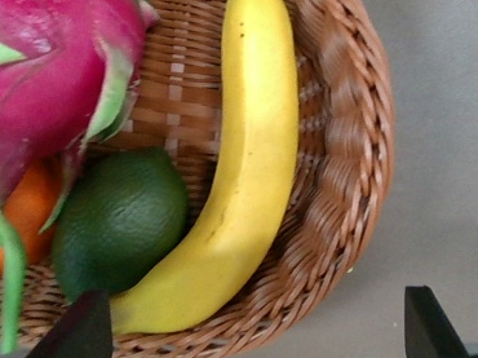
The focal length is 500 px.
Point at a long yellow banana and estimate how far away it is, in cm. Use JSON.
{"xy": [217, 256], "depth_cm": 24.5}
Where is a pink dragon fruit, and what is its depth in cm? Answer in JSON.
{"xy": [25, 36], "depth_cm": 21.9}
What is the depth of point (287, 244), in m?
0.265
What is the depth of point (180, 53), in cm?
30.5
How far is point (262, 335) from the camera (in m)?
0.243
